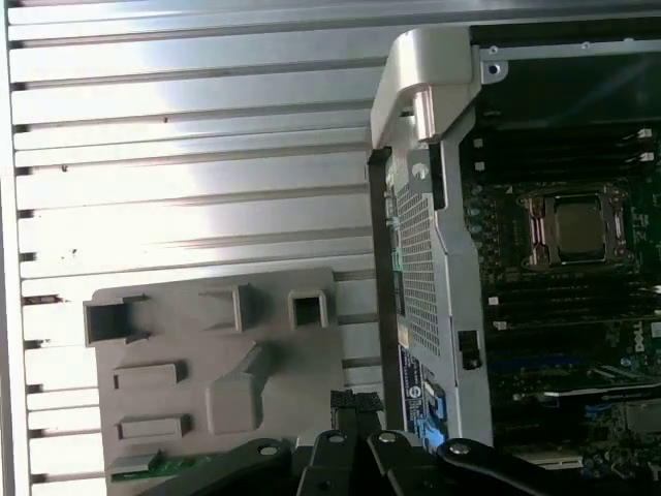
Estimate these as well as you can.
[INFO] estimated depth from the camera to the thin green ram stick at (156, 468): 13.5 inches
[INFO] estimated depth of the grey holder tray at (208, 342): 14.3 inches
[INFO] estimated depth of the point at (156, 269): 14.7 inches
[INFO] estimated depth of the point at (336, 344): 14.4 inches
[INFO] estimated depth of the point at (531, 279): 14.2 inches
